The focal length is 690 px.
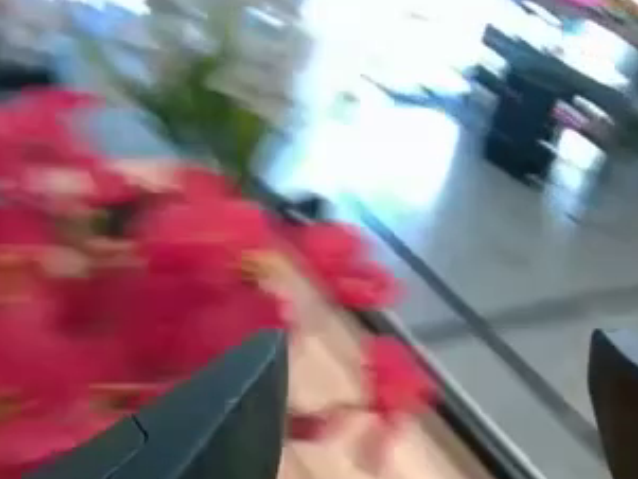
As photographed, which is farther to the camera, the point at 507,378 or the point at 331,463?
the point at 507,378

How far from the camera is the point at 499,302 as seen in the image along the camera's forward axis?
2.422m

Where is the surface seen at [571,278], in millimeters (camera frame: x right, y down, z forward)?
(1016, 157, 2679)

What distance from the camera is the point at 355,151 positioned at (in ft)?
11.294

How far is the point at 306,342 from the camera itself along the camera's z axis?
2.107 ft

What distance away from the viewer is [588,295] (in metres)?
2.576

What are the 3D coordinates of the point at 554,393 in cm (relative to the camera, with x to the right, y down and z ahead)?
(71.0, 46.3, 200.6)

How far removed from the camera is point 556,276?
2.677 metres

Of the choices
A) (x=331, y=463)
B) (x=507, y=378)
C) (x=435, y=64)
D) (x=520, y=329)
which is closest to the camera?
(x=331, y=463)

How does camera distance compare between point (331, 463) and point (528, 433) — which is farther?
point (528, 433)

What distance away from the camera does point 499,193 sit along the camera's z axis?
330.3 centimetres

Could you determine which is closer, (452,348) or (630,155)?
(452,348)

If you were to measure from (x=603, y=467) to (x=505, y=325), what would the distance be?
64.0 cm

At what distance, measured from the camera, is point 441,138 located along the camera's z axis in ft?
12.714

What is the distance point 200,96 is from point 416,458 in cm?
31.4

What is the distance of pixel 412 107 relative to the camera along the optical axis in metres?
4.171

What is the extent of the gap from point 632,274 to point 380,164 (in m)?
1.279

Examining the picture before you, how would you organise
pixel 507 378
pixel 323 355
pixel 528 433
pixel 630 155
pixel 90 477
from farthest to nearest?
pixel 630 155 → pixel 507 378 → pixel 528 433 → pixel 323 355 → pixel 90 477

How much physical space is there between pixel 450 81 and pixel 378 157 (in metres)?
0.929

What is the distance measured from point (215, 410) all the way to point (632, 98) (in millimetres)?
3591

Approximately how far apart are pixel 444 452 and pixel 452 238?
231.4cm

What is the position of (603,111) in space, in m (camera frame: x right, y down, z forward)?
(1.425, -0.643, 3.324)

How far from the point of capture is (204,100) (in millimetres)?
448
